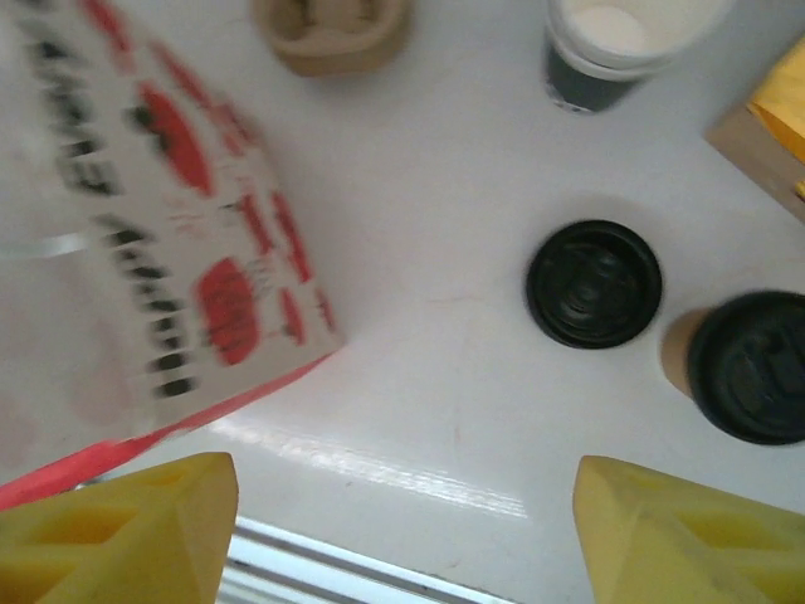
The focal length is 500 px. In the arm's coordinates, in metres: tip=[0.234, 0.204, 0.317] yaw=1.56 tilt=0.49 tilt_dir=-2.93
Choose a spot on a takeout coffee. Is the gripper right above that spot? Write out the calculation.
Takeout coffee: at (604, 44)
Going straight down, the gripper lands at: (449, 347)
Gap right in the picture ≈ 0.083 m
Gap up in the picture ≈ 0.168 m
Picture right, in the arm's axes = (cos(yaw), sin(yaw)) = (cos(1.56), sin(1.56)) = (0.011, 1.000)
Picture up, in the arm's axes = (-sin(yaw), cos(yaw)) = (-1.000, 0.011)
Move = gap right × picture right + gap up × picture up = 0.083 × (0.011, 1.000) + 0.168 × (-1.000, 0.011) = (-0.167, 0.085) m
New position = tip + move = (0.234, 0.204) + (-0.167, 0.085) = (0.067, 0.289) m
Length of the move = √((-0.167)² + 0.085²) = 0.187 m
Lined up (within 0.02 m)? 0.187 ≥ 0.02, so no
